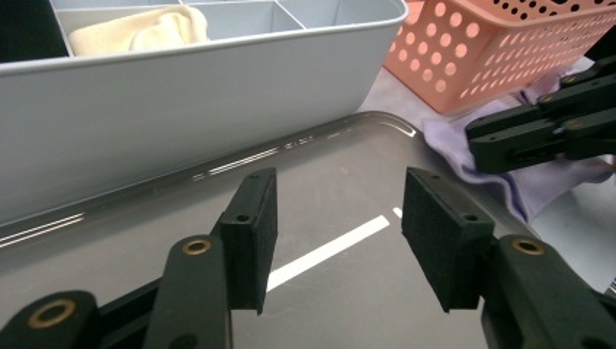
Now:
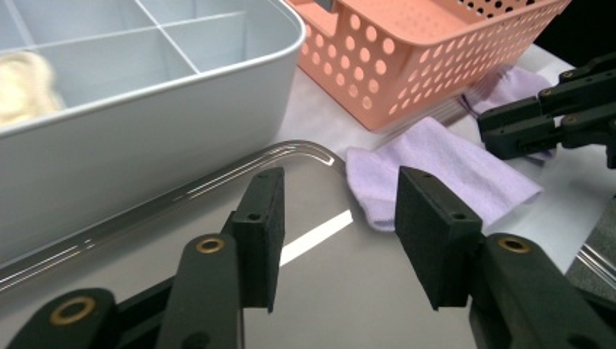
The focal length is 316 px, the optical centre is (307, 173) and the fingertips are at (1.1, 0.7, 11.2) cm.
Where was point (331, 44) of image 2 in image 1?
[411, 31]
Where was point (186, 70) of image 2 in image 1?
[293, 26]
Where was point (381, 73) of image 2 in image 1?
[460, 56]
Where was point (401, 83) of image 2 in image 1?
[478, 67]
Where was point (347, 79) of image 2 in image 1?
[423, 64]
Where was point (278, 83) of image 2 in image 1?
[373, 52]
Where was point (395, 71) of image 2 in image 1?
[476, 54]
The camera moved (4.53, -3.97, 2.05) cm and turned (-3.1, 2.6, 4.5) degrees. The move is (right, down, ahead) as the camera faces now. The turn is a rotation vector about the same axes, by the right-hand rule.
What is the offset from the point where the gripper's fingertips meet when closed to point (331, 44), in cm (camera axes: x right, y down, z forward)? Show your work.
Match in image 1: (411, 31)
Lens distortion: small
Without the rotation = (411, 31) rotated by (3.1, -2.6, -4.5) degrees = (386, 5)
Shift in x = 386 − 331 = 55 px
Pixels from centre = 386 − 307 = 79 px
Depth = (focal length × move right − pixels from centre × move ahead) / shift = (316 × 4.53 − 79 × 2.05) / 55 = (1431.48 − 161.95) / 55 = 1269.53 / 55 = 23.1 cm
Right of the camera = (x − centre x) × depth / focal length = (331 − 307) × 23.1 / 316 = 1.8 cm
Down from the camera = (y − centre y) × depth / focal length = (44 − 173) × 23.1 / 316 = -9.4 cm
Offset = (right, down, depth) − fingertips = (1.8, -9.4, 23.1) − (1.1, 0.7, 11.2) = (0.7, -10.1, 11.9) cm
Between the fingers? no
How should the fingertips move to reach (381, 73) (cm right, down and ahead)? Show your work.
Match in image 1: (460, 56)
Lens distortion: small
Without the rotation = (460, 56) rotated by (3.1, -2.6, -4.5) degrees = (436, 28)
Shift in x = 436 − 381 = 55 px
Pixels from centre = 436 − 307 = 129 px
Depth = (focal length × move right − pixels from centre × move ahead) / shift = (316 × 4.53 − 129 × 2.05) / 55 = (1431.48 − 264.45) / 55 = 1167.03 / 55 = 21.2 cm
Right of the camera = (x − centre x) × depth / focal length = (381 − 307) × 21.2 / 316 = 5.0 cm
Down from the camera = (y − centre y) × depth / focal length = (73 − 173) × 21.2 / 316 = -6.7 cm
Offset = (right, down, depth) − fingertips = (5.0, -6.7, 21.2) − (1.1, 0.7, 11.2) = (3.9, -7.4, 10.0) cm
Between the fingers? no
